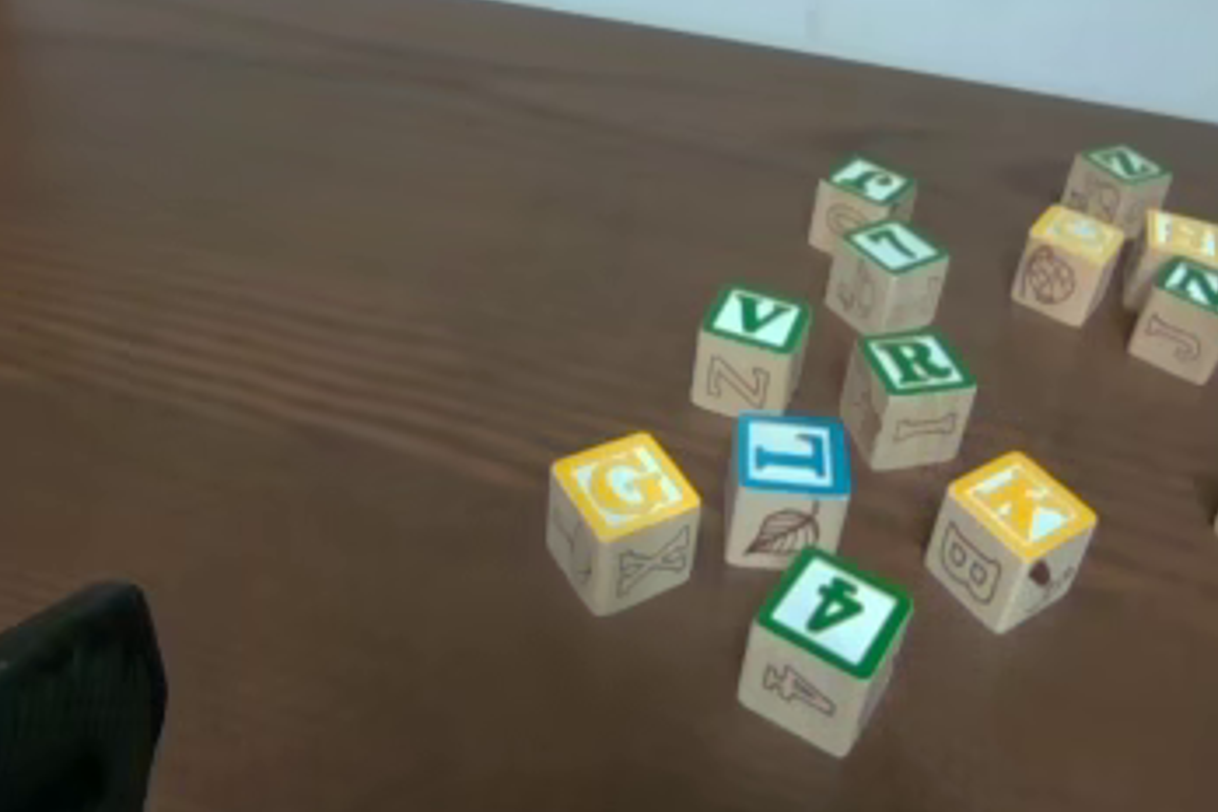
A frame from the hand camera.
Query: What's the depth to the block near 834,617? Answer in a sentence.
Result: The block near 834,617 appears at a camera distance of 27 centimetres.
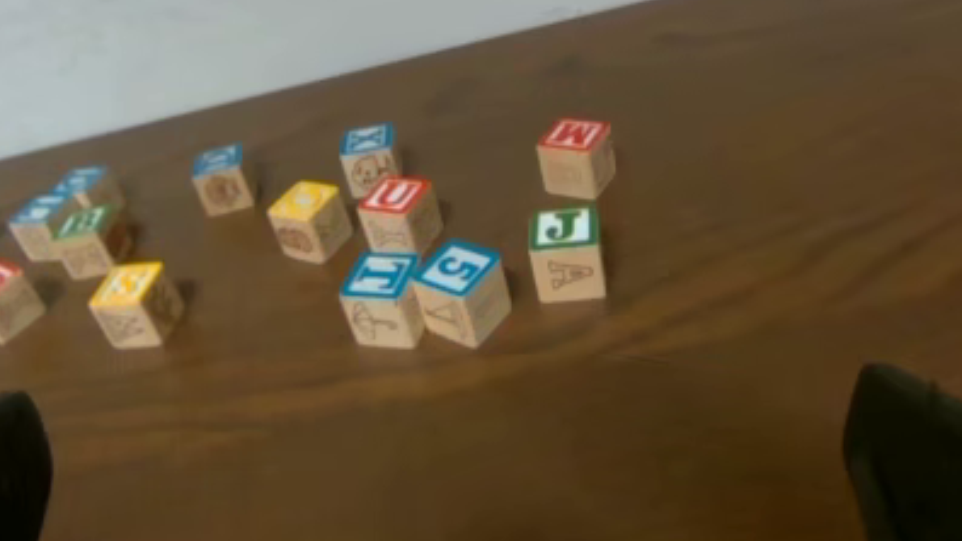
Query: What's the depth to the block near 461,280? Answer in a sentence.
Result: The block near 461,280 appears at a camera distance of 34 centimetres.
